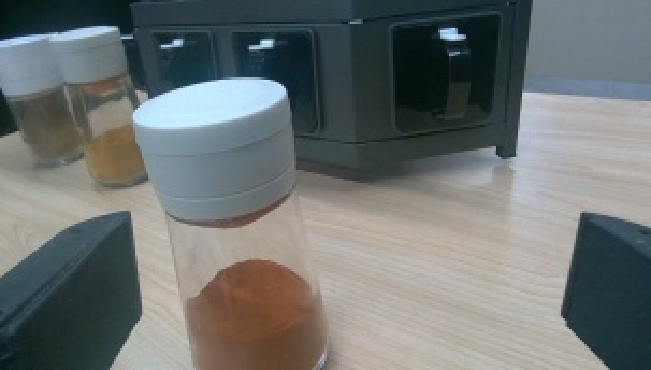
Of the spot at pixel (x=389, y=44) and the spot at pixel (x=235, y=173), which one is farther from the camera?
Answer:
The spot at pixel (x=389, y=44)
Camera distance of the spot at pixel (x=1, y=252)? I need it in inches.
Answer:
Approximately 15.0 inches
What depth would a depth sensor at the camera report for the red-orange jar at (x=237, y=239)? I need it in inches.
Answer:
Approximately 7.5 inches
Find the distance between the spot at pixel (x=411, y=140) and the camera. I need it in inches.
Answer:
Approximately 16.4 inches
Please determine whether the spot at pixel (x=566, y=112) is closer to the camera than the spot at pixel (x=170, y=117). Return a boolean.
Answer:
False
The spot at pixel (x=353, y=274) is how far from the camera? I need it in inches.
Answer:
Approximately 12.4 inches
